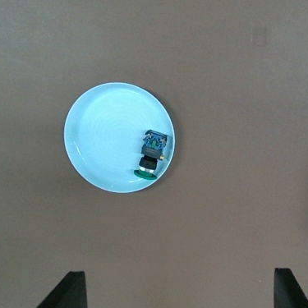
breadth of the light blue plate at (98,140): 7 in.
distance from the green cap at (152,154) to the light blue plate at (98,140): 4 in.
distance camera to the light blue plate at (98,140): 21 in.
